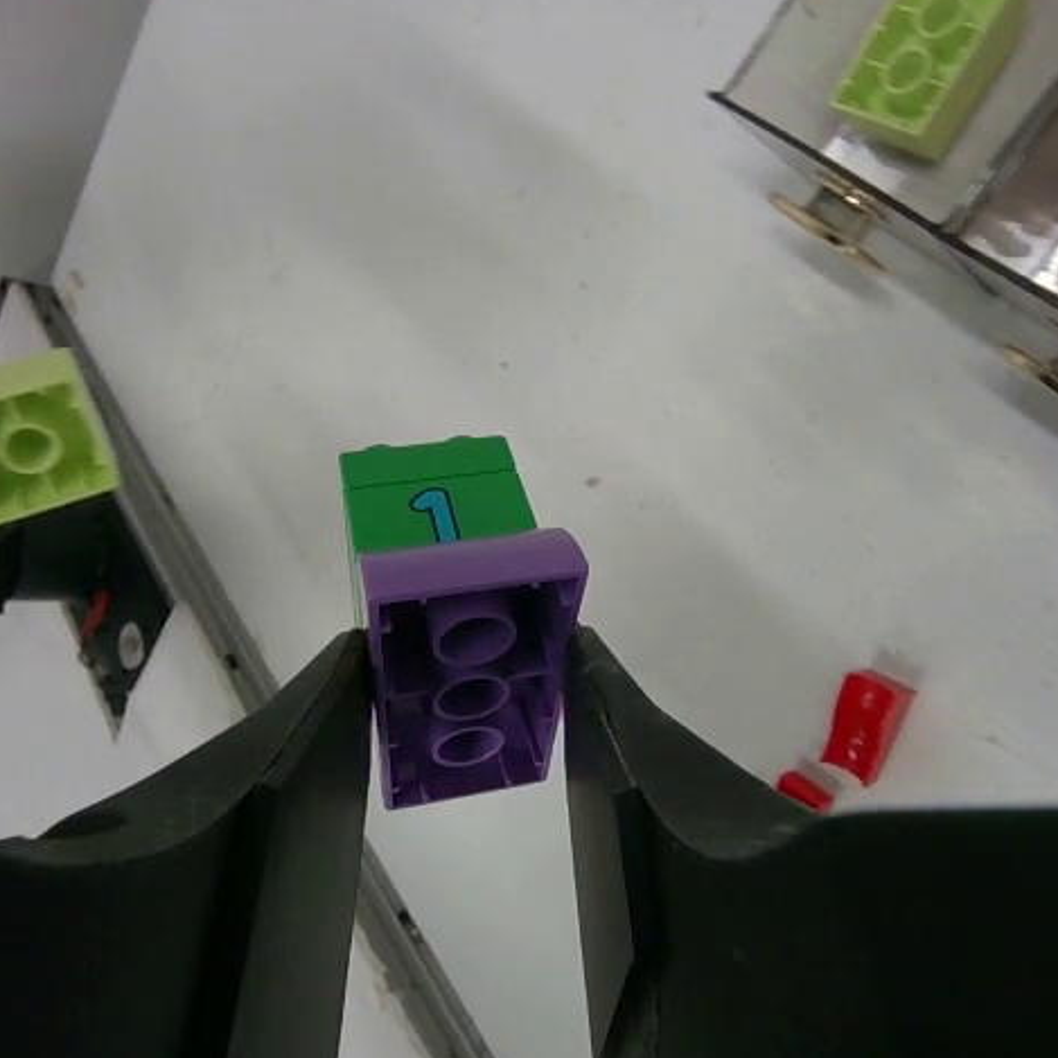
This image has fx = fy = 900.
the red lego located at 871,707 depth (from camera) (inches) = 10.2
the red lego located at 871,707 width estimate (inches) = 0.7
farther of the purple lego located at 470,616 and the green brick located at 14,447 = green brick
